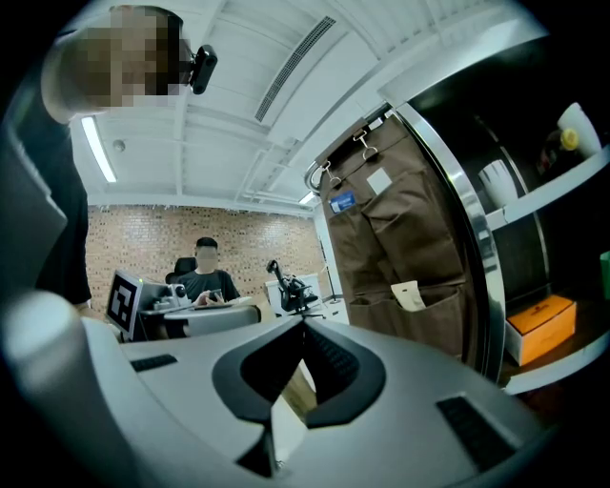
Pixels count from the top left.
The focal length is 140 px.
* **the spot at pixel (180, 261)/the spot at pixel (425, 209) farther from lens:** The spot at pixel (180, 261)
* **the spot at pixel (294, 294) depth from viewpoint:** 2.3 metres
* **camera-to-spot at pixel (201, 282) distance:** 0.9 metres
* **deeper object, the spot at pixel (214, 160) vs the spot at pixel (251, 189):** The spot at pixel (251, 189)
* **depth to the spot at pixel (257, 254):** 3.0 metres
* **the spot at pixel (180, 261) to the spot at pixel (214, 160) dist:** 1.9 metres
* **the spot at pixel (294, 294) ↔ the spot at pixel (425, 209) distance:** 2.3 metres
